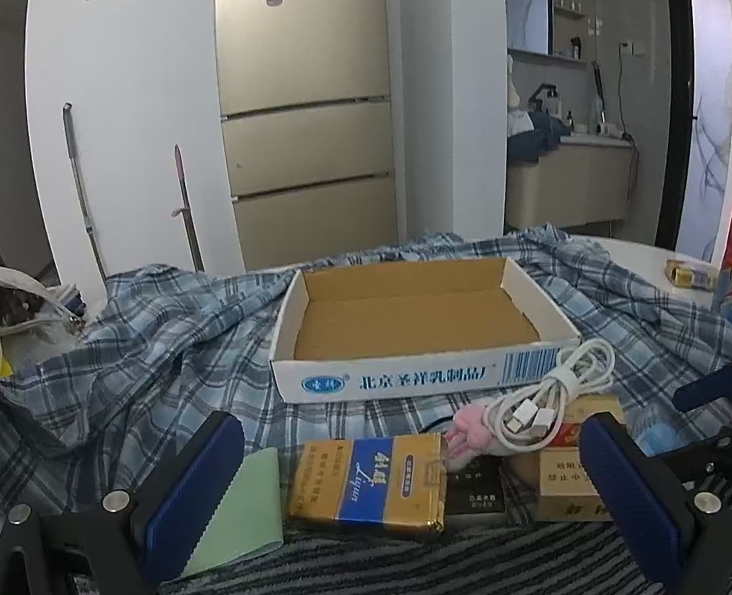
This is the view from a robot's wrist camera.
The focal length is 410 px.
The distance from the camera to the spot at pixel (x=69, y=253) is 1.5m.
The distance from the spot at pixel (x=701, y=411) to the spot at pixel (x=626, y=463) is 0.3m.
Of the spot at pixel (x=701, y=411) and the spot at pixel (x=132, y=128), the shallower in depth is the spot at pixel (x=701, y=411).
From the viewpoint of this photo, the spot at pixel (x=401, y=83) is 1.6m away.
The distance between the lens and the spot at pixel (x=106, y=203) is 1.4m.
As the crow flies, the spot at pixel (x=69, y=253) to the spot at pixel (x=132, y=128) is 0.6m.
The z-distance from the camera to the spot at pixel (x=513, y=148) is 1.5m.
